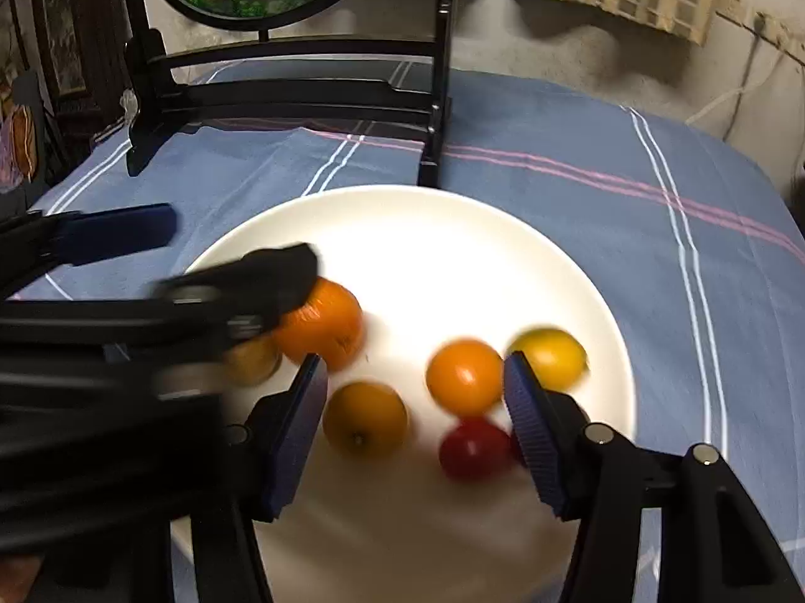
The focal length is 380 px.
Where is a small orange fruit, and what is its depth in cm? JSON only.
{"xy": [326, 327], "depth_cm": 17.4}
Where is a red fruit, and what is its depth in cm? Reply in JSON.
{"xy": [475, 451], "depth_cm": 14.4}
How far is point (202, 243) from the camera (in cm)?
25.5
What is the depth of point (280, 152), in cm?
33.9
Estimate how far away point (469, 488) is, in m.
0.155
